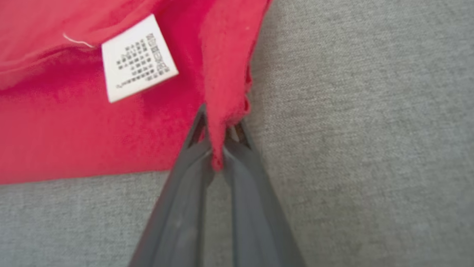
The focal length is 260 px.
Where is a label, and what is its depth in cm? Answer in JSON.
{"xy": [138, 56], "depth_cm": 10.2}
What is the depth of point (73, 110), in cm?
13.3
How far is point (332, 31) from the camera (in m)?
0.118
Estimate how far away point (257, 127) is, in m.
0.106
